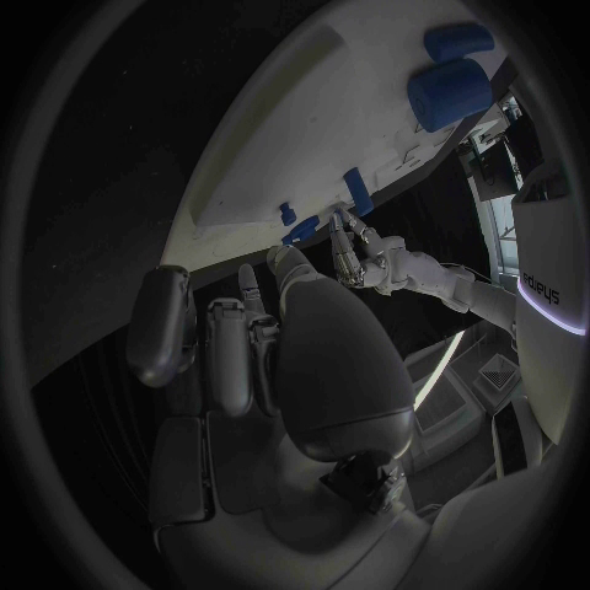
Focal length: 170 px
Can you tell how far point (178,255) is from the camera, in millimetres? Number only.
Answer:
140
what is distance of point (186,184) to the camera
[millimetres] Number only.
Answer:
85
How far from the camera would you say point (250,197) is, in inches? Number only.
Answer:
4.0
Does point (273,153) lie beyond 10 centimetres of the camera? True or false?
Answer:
false
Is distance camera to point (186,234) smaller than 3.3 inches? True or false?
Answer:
false
